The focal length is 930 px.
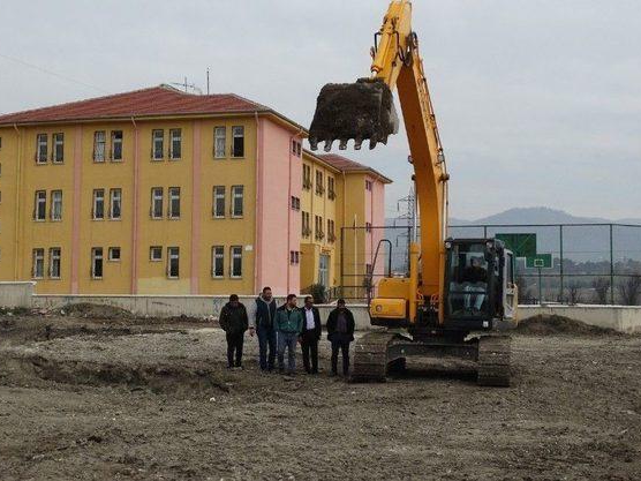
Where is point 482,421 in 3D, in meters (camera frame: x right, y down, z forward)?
(2.21, 2.47, 12.68)

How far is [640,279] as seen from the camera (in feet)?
118

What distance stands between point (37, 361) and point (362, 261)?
23.8m

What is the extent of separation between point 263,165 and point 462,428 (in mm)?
33105

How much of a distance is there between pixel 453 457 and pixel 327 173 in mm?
50632

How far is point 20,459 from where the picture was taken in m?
9.40

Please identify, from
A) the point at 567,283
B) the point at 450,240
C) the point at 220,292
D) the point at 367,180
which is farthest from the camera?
the point at 367,180

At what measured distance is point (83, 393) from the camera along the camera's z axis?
50.6 feet

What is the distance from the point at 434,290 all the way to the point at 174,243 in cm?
2886

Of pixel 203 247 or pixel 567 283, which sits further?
pixel 203 247

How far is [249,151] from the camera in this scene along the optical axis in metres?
44.5

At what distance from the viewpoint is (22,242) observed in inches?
1858

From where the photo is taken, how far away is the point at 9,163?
157ft

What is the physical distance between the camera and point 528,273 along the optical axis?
35.9 meters

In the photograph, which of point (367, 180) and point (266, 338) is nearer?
point (266, 338)

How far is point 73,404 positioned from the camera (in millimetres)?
13860

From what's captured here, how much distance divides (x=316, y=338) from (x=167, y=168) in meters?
28.2

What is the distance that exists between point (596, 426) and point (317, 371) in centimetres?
785

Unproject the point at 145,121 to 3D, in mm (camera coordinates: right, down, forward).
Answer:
(-8646, -5878, 45822)

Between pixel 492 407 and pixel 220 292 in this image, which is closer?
pixel 492 407

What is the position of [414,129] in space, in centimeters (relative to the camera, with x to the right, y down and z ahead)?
(171, -201, 1684)

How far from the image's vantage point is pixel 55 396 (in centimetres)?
1478

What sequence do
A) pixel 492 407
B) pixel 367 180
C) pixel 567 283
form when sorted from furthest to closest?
pixel 367 180, pixel 567 283, pixel 492 407
